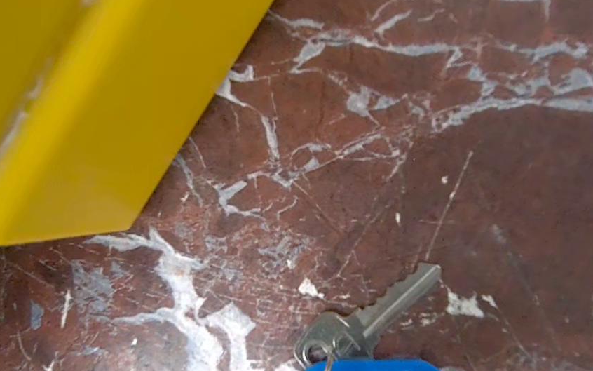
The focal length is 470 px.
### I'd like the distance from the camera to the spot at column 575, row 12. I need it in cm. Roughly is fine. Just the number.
15

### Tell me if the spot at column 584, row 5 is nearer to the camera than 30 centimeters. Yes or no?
Yes

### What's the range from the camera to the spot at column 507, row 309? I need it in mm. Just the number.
149

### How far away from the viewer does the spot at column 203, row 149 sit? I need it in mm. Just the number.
162

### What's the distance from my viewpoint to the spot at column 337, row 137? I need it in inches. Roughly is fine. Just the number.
6

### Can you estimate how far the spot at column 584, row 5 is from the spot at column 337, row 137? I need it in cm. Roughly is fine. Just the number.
9

